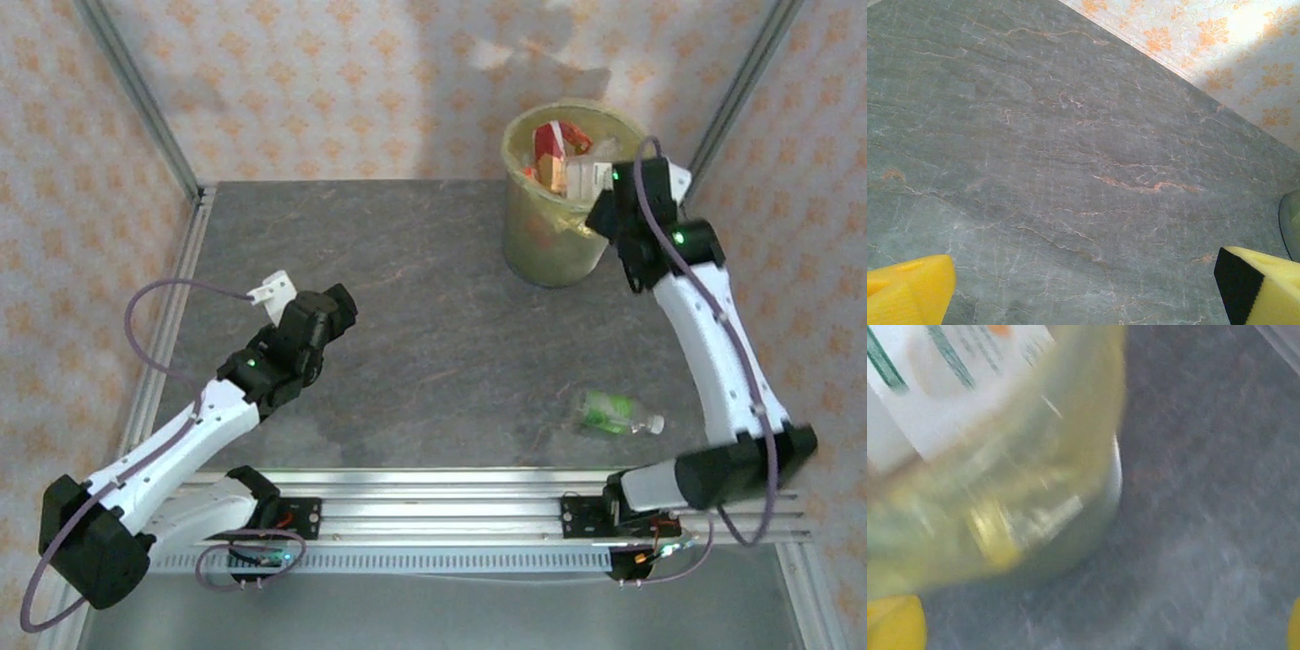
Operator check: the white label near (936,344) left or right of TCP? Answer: left
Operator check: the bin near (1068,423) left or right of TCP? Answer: left
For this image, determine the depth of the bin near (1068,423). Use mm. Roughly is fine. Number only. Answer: 161
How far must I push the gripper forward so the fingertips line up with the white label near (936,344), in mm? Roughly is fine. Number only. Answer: 99
